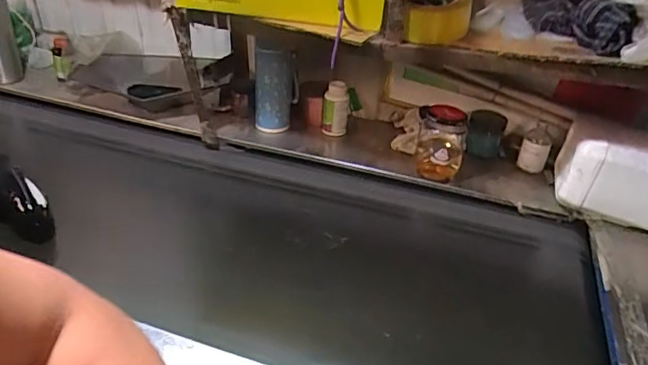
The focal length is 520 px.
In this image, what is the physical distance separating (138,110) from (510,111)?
2.499 ft

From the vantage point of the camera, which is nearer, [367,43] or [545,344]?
[545,344]

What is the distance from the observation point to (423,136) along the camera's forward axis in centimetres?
98.7

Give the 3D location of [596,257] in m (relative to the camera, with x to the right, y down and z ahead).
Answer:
(0.424, 0.117, 0.810)

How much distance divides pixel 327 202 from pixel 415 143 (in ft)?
0.790

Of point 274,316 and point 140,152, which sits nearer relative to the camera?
point 274,316

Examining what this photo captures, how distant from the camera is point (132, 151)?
101.7 cm

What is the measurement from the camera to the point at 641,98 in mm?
954

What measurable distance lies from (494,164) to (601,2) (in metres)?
0.364

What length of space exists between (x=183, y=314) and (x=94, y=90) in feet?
2.180

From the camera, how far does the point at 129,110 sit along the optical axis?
3.566ft

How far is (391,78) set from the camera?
3.650ft

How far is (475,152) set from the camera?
1067 millimetres

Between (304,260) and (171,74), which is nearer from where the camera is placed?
(304,260)

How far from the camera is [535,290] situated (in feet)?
2.442

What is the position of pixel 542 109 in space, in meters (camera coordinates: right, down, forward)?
(0.426, -0.143, 1.015)

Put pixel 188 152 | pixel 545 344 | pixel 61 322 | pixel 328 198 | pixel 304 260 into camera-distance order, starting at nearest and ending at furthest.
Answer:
pixel 61 322, pixel 545 344, pixel 304 260, pixel 328 198, pixel 188 152

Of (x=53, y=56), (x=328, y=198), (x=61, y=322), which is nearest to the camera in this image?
(x=61, y=322)

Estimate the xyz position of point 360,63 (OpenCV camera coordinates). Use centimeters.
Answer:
(7.4, -24.2, 105.8)

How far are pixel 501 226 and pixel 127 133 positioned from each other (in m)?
0.750

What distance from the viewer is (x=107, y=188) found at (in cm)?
90.7

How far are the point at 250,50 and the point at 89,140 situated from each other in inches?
14.44

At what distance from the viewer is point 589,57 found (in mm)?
727
